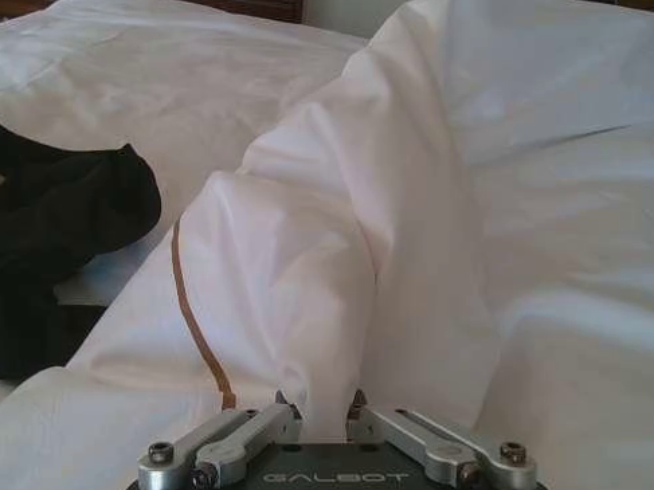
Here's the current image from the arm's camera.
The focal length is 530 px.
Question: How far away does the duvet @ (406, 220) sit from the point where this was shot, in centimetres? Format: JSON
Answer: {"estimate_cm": 26.1}

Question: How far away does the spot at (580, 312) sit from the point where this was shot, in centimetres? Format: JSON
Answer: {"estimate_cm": 30.3}

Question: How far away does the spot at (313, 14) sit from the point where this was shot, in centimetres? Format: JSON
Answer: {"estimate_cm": 337.6}

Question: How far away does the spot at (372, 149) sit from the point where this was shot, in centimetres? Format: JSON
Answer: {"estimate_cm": 29.3}

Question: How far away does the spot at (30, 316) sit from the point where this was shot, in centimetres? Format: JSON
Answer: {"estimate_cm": 37.1}

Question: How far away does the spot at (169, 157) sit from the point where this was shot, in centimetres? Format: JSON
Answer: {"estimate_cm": 64.5}

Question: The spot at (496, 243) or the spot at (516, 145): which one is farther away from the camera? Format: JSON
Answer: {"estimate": "spot at (516, 145)"}

